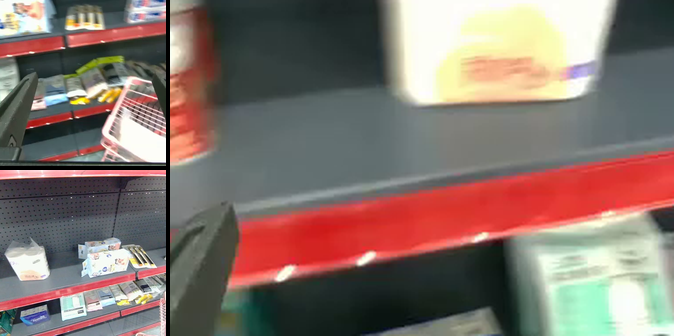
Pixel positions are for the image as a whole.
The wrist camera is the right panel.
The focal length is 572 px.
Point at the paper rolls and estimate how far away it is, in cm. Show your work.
Pixel: (504, 7)
Opposite edges: (384, 12), (614, 12)
Size in pixels = 614 - 384 = 230 px
Real size ≈ 17.1 cm
Distance from the camera = focal length × real size / size in pixels = 572 × 17.1 / 230 = 42.5 cm
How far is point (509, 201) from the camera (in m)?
0.399
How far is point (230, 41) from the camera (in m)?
0.548
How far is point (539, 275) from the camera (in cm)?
73.9
